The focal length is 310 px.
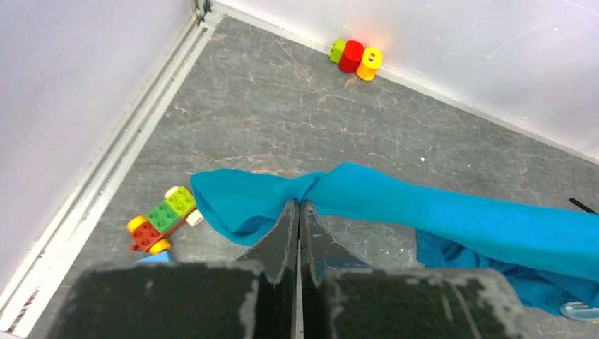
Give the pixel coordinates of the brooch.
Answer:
(580, 311)

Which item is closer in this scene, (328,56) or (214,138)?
(214,138)

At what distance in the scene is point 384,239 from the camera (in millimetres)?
506

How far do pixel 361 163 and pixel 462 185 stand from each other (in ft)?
0.656

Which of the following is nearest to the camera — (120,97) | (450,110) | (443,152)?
(120,97)

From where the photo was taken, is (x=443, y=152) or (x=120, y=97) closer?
(x=120, y=97)

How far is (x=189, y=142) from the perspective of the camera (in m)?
0.505

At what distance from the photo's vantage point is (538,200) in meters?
0.590

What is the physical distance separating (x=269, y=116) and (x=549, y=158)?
1.918ft

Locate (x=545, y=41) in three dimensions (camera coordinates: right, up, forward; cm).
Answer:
(39.2, 21.0, 49.1)

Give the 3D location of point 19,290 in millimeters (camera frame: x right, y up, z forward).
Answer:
(-389, -164, 414)

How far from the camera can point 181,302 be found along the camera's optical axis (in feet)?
0.101

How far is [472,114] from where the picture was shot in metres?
0.635

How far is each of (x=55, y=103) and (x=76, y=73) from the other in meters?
0.049

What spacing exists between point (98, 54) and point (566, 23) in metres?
0.696

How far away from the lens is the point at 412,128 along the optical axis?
0.595 meters

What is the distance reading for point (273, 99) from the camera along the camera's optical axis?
563 mm

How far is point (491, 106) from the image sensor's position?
25.11 inches
